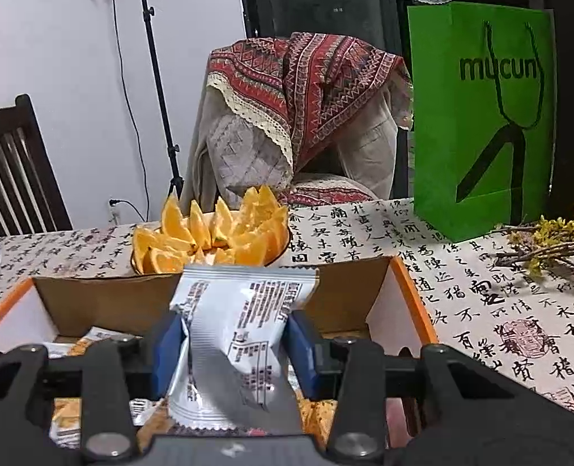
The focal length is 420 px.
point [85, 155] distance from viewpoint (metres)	1.36
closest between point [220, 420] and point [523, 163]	point [220, 420]
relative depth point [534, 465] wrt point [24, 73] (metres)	-0.94
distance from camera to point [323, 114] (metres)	1.03
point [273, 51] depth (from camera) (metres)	1.06
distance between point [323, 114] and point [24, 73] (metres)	0.87
